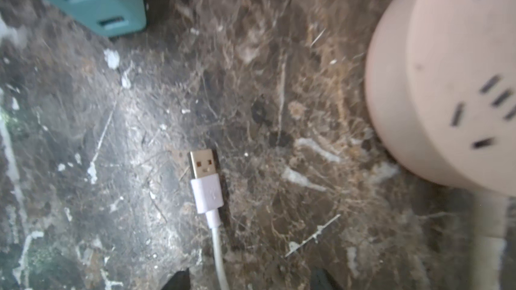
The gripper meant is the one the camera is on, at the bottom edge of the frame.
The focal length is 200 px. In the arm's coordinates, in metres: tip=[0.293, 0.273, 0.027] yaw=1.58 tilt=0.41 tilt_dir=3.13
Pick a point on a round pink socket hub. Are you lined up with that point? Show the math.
Round pink socket hub: pixel (463, 88)
Where the gripper would land: (251, 265)
Error right in the image ~ 0.075 m
Error up in the image ~ 0.078 m
Image right, in the arm's axes = (cos(yaw), sin(yaw)) = (cos(1.58), sin(1.58)) = (-0.009, 1.000)
Image up, in the arm's axes = (-sin(yaw), cos(yaw)) = (-1.000, -0.009)
Move = error right * image right + error up * image up = 0.075 * (-0.009, 1.000) + 0.078 * (-1.000, -0.009) = (-0.079, 0.074) m
New position = tip + move = (0.293, 0.273) + (-0.079, 0.074) = (0.214, 0.347) m
Length of the move = sqrt((-0.079)**2 + 0.074**2) = 0.108 m
Lined up (within 0.02 m)? 0.108 >= 0.02, so no
